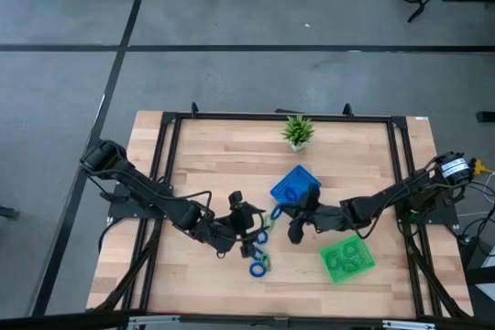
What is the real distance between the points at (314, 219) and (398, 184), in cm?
24.5
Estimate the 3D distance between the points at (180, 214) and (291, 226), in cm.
30.1
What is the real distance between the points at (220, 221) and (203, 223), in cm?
6.0
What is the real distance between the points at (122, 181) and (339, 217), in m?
0.52
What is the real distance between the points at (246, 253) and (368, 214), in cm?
33.8
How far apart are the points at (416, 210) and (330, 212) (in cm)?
35.2
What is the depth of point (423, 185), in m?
0.67
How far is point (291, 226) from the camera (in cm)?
81.5
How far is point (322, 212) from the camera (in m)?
0.75
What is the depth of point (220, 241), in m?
0.68
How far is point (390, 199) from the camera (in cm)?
72.7
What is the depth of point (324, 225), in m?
0.73
